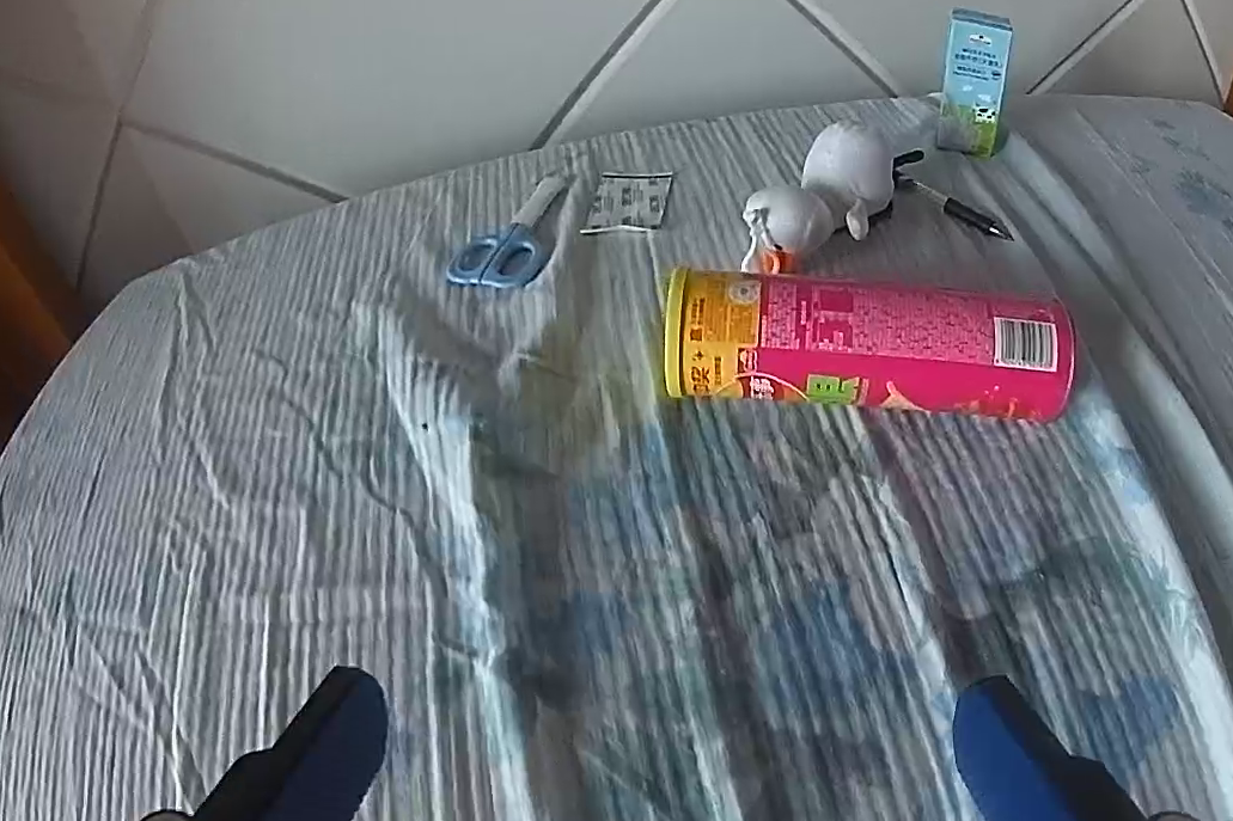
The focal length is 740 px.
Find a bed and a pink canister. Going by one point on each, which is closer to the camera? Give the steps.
Bed: at (184, 503), depth ~ 39.0 cm
Pink canister: at (866, 363), depth ~ 34.2 cm
Comparison: 34.2 < 39.0
Closer: pink canister
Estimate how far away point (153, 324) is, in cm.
50.2
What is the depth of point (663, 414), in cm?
39.4
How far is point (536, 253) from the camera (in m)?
0.479
